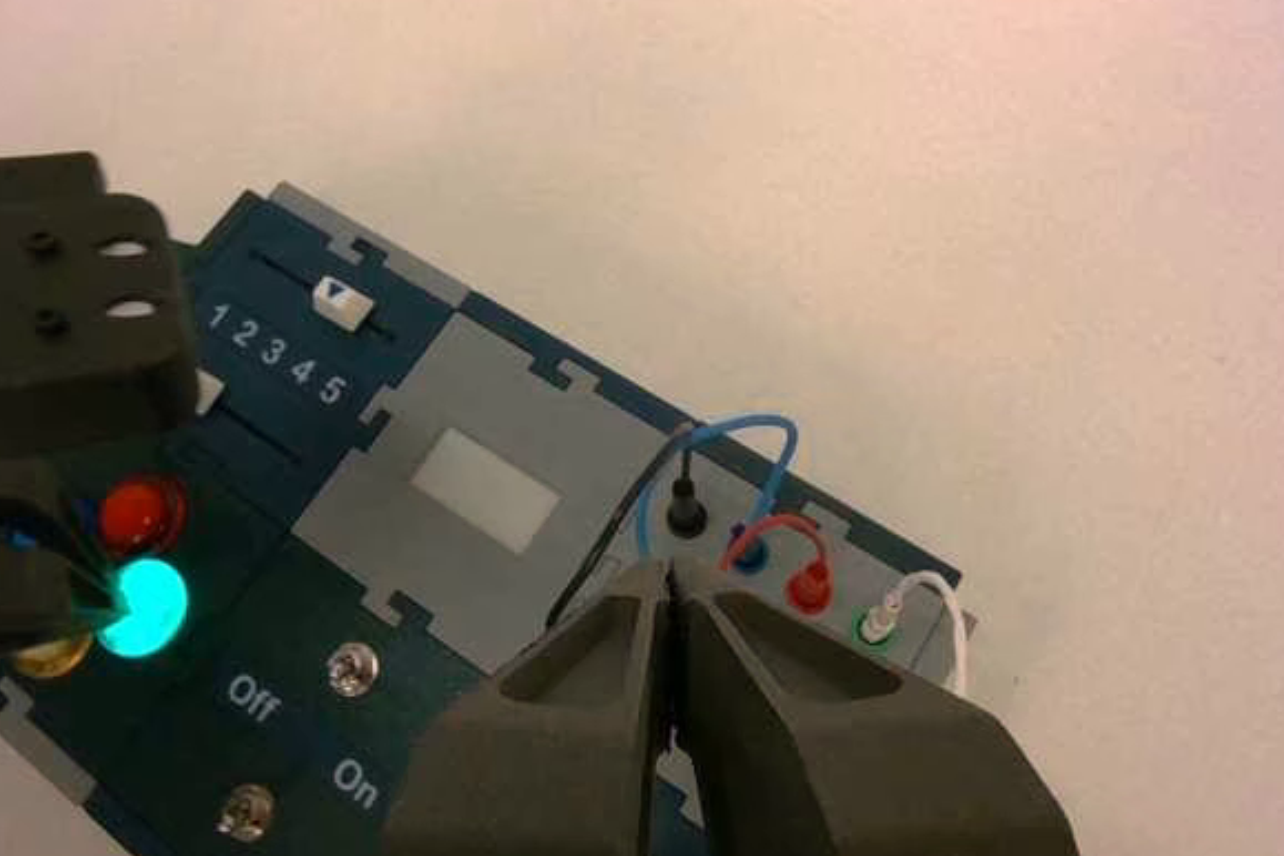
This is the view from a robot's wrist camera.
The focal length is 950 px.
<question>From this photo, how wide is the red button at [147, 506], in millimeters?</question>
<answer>Around 29 millimeters.</answer>
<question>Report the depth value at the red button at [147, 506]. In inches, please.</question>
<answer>Around 13.2 inches.</answer>
